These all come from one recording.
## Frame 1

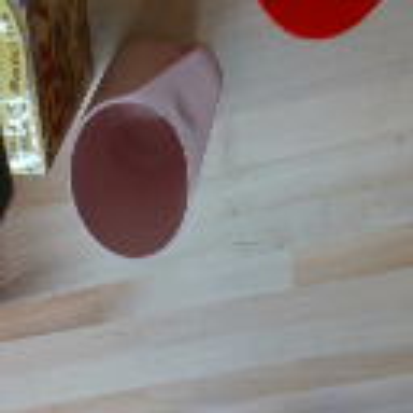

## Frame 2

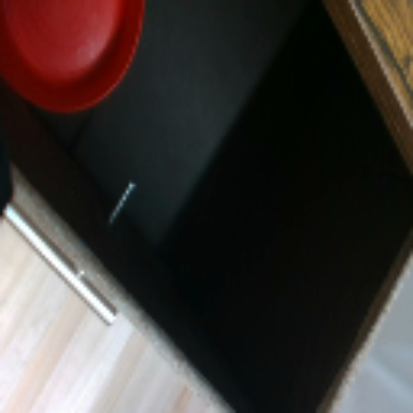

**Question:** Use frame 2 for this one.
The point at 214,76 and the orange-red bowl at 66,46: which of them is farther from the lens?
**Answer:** point at 214,76

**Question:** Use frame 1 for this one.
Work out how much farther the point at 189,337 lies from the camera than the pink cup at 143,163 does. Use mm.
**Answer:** 85

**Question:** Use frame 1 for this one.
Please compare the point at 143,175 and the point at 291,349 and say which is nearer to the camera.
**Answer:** point at 143,175

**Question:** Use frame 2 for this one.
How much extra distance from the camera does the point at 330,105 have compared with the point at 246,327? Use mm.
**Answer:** 53

